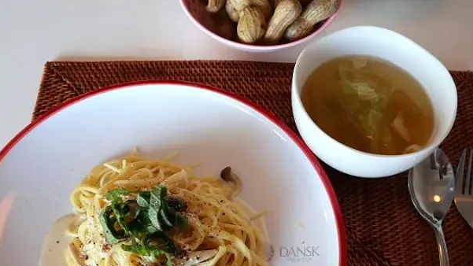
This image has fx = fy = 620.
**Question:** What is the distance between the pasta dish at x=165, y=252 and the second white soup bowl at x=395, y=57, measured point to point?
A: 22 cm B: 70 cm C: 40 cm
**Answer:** A

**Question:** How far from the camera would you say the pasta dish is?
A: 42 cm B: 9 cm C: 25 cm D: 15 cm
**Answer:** A

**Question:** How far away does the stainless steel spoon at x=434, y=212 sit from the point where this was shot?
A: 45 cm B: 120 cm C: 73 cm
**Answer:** A

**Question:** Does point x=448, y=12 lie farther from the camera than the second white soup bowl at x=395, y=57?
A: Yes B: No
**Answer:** A

